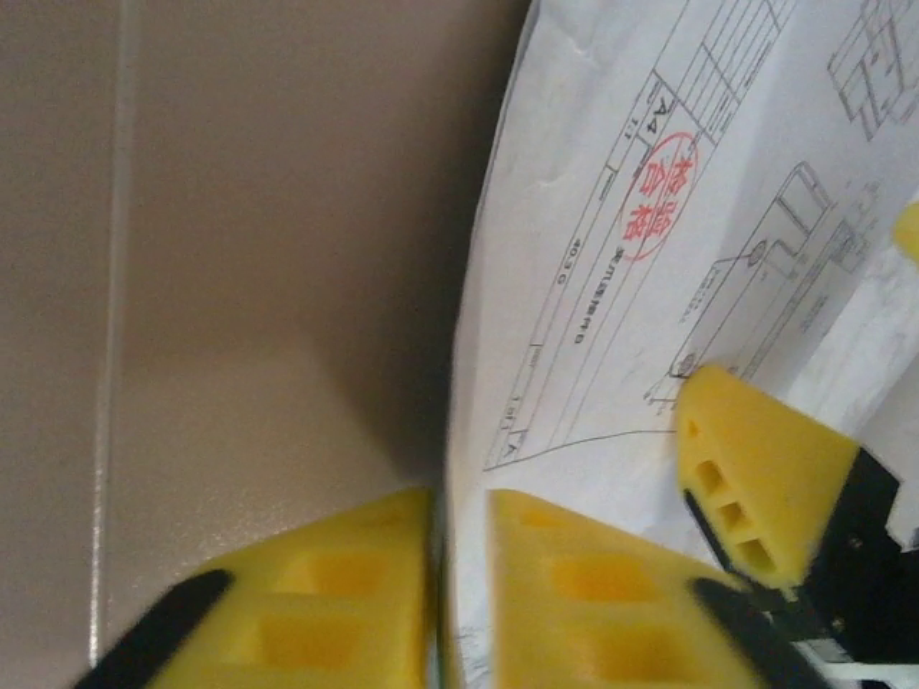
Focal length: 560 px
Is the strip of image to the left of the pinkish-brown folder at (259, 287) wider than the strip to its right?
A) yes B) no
B

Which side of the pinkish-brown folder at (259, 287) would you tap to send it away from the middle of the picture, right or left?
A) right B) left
A

